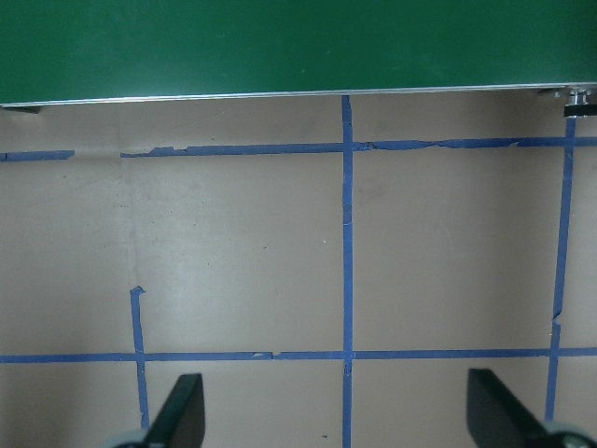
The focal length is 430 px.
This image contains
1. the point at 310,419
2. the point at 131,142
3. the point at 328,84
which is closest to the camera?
the point at 328,84

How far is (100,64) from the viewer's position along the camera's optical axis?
1.299ft

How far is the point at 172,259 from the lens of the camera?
496mm

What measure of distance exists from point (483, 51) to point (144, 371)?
502mm

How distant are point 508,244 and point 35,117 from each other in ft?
1.788

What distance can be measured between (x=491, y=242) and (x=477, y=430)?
0.384 meters

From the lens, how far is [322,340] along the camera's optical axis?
19.96 inches

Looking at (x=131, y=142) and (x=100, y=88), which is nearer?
(x=100, y=88)

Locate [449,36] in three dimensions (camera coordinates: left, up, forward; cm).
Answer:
(-13.1, 16.7, 38.5)

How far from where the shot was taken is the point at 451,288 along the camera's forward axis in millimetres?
494

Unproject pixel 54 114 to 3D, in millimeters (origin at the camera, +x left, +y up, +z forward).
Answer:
(273, 120, 474)

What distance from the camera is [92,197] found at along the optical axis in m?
0.487

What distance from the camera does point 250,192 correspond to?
1.583 ft

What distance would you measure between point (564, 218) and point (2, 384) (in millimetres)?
691

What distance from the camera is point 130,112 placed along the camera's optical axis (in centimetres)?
47.2

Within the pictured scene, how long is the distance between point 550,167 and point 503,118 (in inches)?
3.01

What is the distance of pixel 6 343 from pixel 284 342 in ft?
1.100

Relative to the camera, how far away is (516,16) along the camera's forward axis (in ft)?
1.251

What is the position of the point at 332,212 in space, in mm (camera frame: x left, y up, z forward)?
(-34, 12, 484)

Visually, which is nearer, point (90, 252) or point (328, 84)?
point (328, 84)

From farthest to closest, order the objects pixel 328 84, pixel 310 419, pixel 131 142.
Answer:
pixel 310 419, pixel 131 142, pixel 328 84

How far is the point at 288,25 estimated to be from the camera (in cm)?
38.7
